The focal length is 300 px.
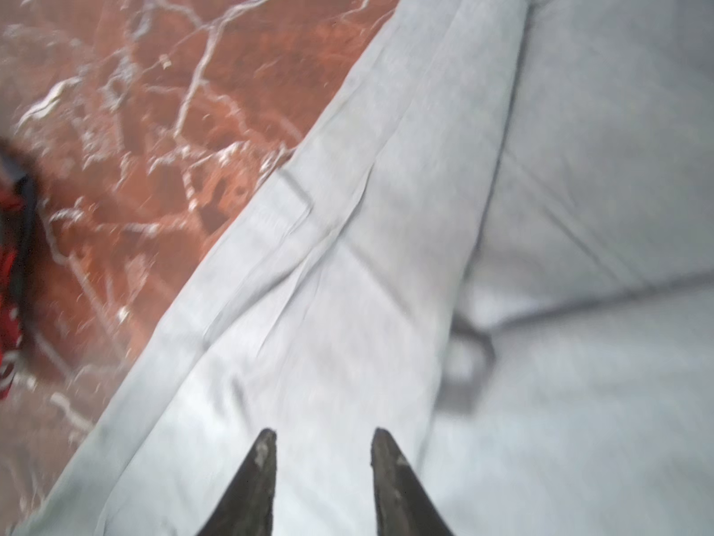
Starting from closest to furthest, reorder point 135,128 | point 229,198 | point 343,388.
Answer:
point 343,388, point 229,198, point 135,128

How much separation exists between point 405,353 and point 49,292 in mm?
363

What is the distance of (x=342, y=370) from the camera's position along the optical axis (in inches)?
7.36

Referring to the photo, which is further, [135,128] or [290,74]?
[135,128]

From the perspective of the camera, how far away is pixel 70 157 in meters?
0.263

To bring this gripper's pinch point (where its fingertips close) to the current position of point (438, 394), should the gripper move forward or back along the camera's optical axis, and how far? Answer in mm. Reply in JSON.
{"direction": "forward", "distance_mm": 80}

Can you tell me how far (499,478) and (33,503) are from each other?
0.484 m

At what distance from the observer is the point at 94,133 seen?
25.2 cm

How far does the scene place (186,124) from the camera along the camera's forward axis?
22.0cm

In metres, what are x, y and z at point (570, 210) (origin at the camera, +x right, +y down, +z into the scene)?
(0.098, -0.025, 0.155)

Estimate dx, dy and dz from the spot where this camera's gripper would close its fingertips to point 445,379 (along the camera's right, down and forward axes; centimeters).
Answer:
(6.0, 0.6, 7.8)

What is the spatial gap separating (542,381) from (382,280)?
0.296 feet

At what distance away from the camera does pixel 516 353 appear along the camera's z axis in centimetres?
16.2

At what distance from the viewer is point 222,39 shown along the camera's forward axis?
0.685 ft

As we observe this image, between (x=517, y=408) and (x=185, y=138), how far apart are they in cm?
27.3

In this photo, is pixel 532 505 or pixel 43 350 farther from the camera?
pixel 43 350

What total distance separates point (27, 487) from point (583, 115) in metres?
0.589

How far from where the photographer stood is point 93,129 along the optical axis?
0.252 m

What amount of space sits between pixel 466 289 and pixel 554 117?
8.6 centimetres

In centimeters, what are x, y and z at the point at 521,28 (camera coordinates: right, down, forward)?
(7.8, -10.8, 15.8)

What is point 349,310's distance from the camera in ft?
0.606

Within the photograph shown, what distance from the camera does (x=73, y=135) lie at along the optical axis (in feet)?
0.854

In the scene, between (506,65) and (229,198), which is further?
(229,198)

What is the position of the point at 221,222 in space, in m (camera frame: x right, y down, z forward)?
(-0.101, -0.032, 0.213)

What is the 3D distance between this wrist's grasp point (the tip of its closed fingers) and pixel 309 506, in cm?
14.0

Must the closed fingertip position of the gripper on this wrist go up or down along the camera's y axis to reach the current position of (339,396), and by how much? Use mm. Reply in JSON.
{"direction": "down", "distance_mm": 24}

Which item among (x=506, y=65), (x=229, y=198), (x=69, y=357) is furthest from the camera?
(x=69, y=357)
